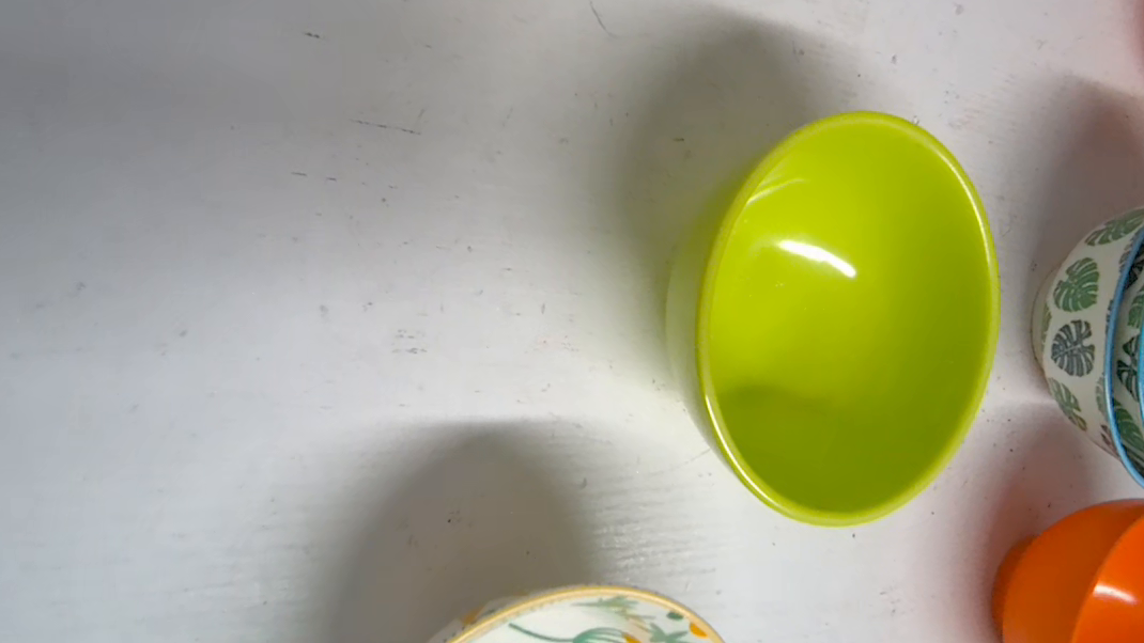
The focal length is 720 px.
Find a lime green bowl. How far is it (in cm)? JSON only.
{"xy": [846, 320], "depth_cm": 25.2}
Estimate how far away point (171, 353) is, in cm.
18.2
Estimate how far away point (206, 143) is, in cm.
18.1
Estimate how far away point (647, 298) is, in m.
0.240
